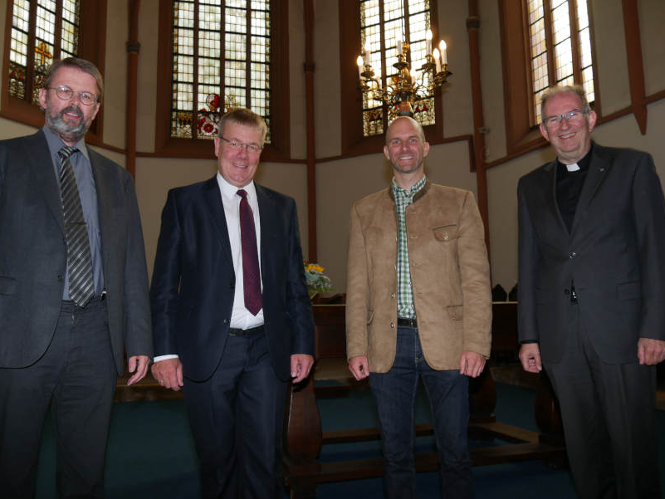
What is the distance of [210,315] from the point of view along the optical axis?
1764 mm

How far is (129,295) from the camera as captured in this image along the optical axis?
1707mm

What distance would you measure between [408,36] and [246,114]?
8.70 meters

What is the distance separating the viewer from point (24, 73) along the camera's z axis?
783cm

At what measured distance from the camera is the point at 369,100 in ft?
33.3

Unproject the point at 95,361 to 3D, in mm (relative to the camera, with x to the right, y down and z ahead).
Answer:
(-712, 336, 1552)

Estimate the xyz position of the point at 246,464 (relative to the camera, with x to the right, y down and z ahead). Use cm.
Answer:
(-29, 74, 179)

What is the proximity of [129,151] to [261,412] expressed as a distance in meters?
8.44

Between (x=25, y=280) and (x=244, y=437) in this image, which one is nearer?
(x=25, y=280)

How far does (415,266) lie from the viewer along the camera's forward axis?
6.58 feet

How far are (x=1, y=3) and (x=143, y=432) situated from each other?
657 cm

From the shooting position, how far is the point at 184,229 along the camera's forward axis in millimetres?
1870

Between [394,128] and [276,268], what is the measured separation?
74 centimetres

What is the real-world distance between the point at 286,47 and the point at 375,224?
919 centimetres

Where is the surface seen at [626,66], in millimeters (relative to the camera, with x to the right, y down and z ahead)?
(3608, -2244, 6545)

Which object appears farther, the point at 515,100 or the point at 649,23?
the point at 515,100

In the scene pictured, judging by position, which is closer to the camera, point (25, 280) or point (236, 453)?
point (25, 280)

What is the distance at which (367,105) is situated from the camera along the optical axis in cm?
1017

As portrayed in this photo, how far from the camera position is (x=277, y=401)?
1.82 meters

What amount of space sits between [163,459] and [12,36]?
7.27 metres

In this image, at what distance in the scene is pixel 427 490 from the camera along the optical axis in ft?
9.05

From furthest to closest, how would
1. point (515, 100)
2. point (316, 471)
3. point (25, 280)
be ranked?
point (515, 100)
point (316, 471)
point (25, 280)

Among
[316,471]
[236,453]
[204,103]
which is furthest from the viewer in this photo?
[204,103]
